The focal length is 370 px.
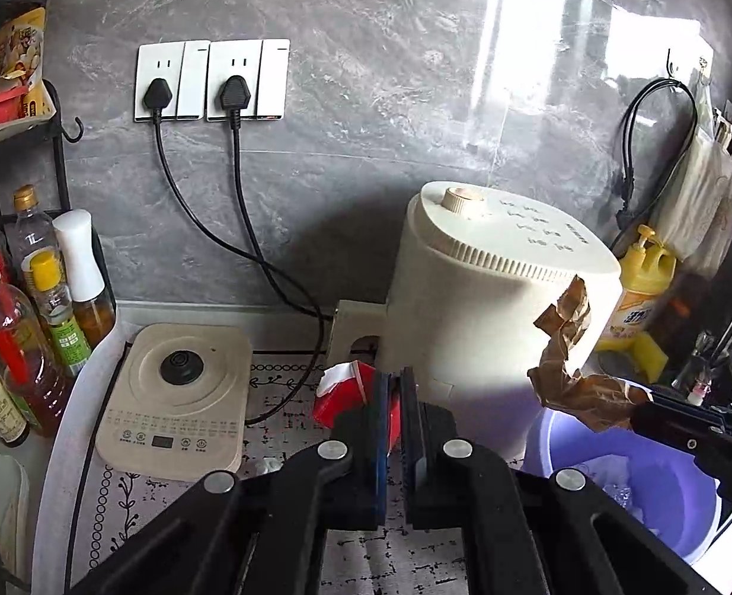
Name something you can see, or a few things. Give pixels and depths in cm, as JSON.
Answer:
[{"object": "red carton", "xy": [346, 391], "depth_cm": 13.3}]

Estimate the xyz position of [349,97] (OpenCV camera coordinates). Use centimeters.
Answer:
(-2.1, -21.6, 35.4)

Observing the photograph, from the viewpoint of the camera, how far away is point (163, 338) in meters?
0.440

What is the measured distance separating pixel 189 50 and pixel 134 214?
20.9 centimetres

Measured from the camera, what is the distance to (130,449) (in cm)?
29.8

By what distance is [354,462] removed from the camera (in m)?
0.081

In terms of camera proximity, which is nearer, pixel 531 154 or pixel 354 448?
pixel 354 448

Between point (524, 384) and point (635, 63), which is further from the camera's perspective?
point (635, 63)

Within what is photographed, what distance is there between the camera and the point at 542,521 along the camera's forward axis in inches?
2.42

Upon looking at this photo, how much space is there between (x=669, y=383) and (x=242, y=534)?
2.489 ft

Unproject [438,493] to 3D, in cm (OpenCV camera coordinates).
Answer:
(1.5, 4.2, 6.9)

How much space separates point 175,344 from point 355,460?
0.435 m

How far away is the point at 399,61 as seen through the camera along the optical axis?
336 millimetres

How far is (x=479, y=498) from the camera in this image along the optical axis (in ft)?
0.200

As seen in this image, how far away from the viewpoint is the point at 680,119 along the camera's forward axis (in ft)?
1.274

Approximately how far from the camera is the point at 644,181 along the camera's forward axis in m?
0.452

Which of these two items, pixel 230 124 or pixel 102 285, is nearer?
pixel 230 124

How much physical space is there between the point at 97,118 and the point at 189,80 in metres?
0.133
